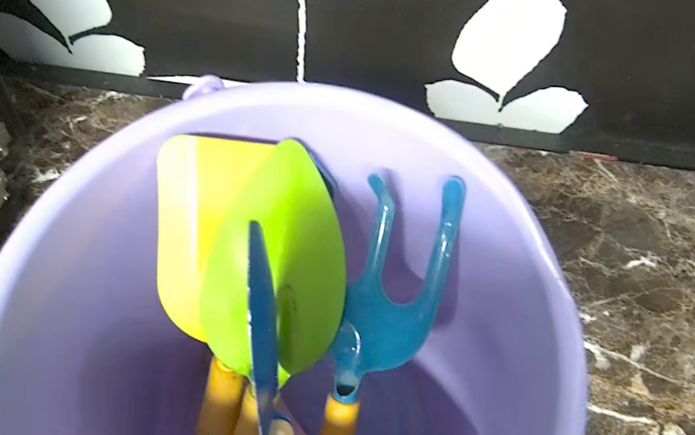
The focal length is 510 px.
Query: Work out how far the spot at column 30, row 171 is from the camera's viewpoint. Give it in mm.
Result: 418 mm
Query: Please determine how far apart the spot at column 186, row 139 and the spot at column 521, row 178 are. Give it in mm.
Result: 302 mm
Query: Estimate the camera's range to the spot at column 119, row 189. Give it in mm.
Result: 209 mm
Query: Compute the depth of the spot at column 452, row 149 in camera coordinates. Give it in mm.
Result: 216 mm
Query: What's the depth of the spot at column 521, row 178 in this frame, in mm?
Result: 435 mm
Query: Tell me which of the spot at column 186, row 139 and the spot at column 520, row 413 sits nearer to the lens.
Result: The spot at column 520, row 413
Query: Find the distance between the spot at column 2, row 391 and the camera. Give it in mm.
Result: 167 mm
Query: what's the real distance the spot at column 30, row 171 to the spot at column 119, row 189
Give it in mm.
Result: 262 mm
